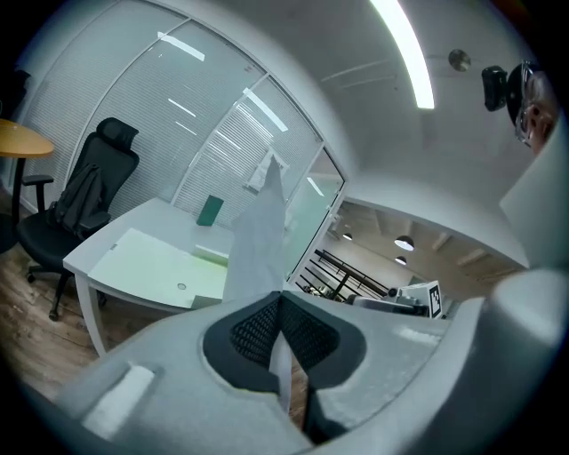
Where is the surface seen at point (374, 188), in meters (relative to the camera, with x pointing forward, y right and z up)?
(2.101, 1.683, 0.685)

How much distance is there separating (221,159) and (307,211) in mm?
1470

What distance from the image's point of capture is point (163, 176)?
89.0 cm

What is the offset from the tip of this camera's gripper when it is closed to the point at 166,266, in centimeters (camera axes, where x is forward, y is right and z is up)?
(27.7, -42.2, -9.0)

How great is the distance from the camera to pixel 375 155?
7.537ft

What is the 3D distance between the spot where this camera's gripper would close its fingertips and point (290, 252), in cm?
218.2

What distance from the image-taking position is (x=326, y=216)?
93.31 inches

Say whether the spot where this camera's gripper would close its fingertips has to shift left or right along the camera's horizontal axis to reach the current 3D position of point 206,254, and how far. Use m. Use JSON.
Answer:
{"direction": "left", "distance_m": 0.370}

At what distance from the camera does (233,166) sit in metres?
1.208

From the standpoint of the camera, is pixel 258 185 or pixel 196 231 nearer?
pixel 196 231

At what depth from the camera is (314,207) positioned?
7.253 ft

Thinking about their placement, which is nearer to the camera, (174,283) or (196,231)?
(174,283)

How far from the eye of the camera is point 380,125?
1899mm

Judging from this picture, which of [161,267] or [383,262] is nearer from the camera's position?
[161,267]

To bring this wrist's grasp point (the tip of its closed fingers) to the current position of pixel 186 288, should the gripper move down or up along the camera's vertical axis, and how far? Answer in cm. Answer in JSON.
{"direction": "down", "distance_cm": 15.0}

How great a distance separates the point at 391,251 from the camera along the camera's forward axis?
15.354ft

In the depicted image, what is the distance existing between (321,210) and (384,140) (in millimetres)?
2131

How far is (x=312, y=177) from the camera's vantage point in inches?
77.29

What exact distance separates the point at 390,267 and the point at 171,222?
22.601 feet

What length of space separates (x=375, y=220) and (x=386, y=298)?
5.339m

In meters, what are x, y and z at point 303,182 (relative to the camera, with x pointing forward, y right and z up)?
(1.886, 0.319, 0.641)

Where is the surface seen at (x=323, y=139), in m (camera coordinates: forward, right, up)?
(1.652, 0.584, 1.235)

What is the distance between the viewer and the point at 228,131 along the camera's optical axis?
41.75 inches

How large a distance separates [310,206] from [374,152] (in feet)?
6.529

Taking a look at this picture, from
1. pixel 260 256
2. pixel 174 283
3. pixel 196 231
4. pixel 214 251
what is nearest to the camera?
pixel 260 256

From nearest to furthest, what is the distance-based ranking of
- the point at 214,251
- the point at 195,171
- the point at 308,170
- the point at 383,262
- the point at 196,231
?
the point at 214,251 → the point at 196,231 → the point at 195,171 → the point at 308,170 → the point at 383,262

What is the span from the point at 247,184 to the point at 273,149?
491 mm
